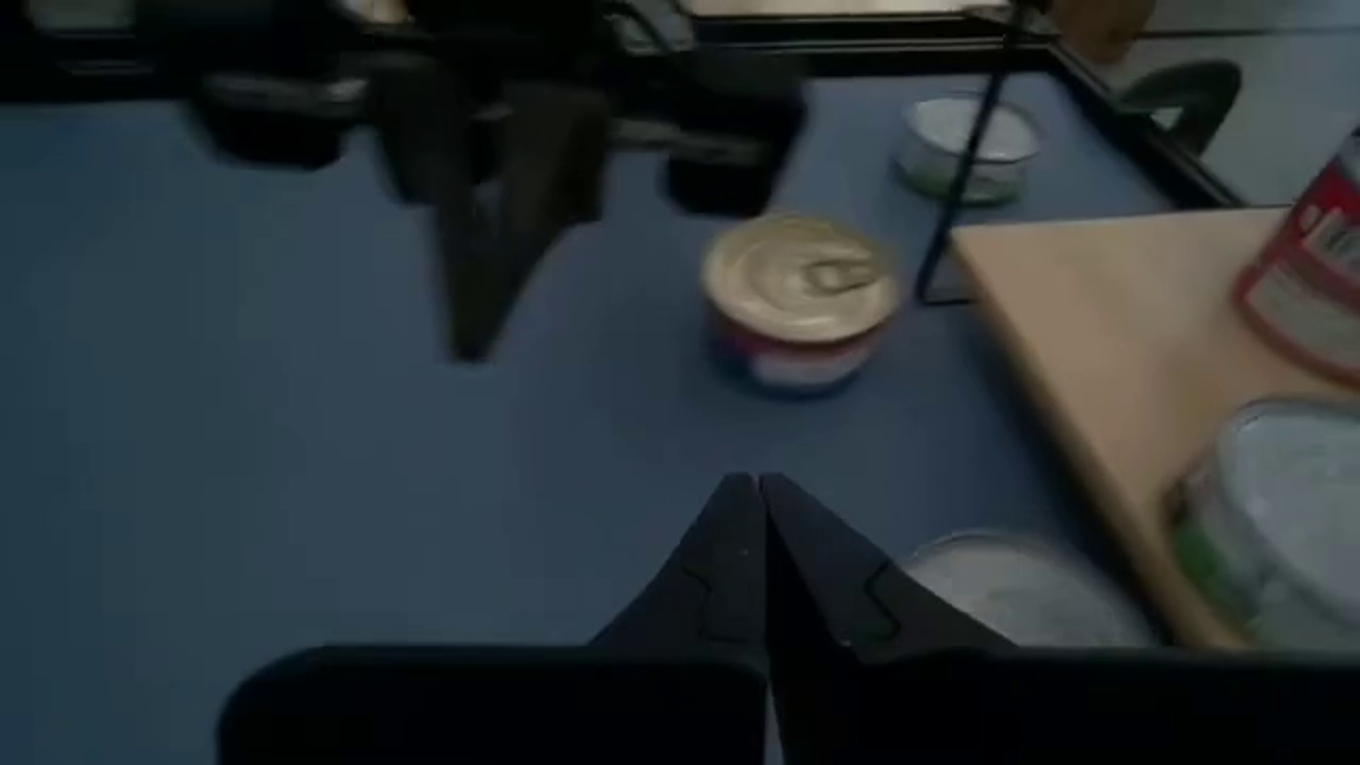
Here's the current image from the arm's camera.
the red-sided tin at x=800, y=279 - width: 0.083 meters
